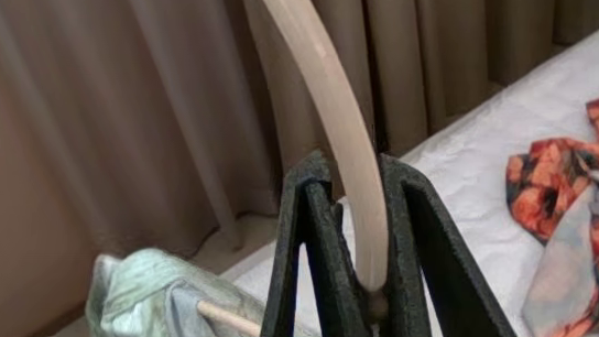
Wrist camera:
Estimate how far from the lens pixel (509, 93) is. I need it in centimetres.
131.2 cm
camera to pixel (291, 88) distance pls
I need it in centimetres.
176.8 cm
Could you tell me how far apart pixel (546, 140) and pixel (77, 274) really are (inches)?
53.6 in
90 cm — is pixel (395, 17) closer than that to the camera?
no
